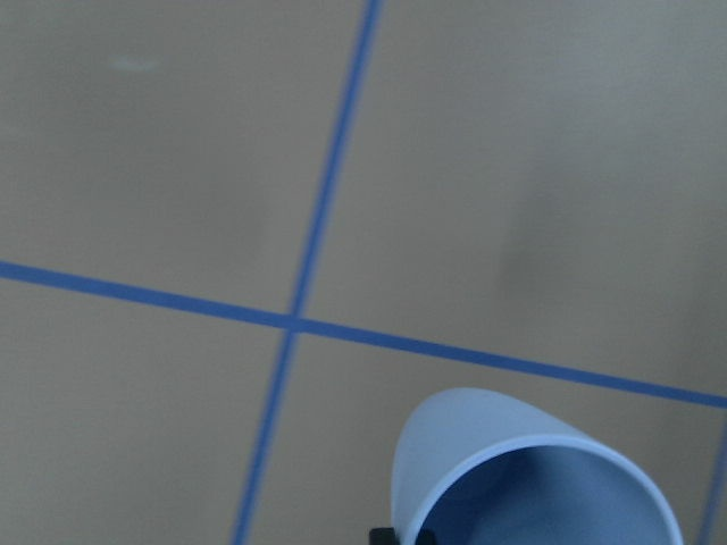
Where along the depth axis is the blue cup near x=487, y=445, counting from the camera? A rough figure will do. The blue cup near x=487, y=445 has a depth from the camera of 17 centimeters.
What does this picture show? It shows a light bluish cup close to the camera, in front of a greyish surface marked with crossing blue lines.
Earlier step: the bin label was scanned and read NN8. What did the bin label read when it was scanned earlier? NN8
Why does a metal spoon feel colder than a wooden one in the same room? Metal conducts heat away from your hand faster than wood does.
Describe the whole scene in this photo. A pale, bluish cup with a rounded rim shows at the bottom right, cut off by the edge of the photo. Behind it is a plain greyish surface crossed by blue lines that form a grid. The image is dim and a bit blurry.
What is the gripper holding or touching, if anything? Apparently a pale bluish cup
How far back from the lens is the spot at x=444, y=244? A rough figure will do. The distance between the lens and the spot at x=444, y=244 is 39 centimeters.
So how far is the spot at x=444, y=244 from the blue cup near x=487, y=445? A rough figure will do. The straight-line distance between the spot at x=444, y=244 and the blue cup near x=487, y=445 is 23 centimeters.
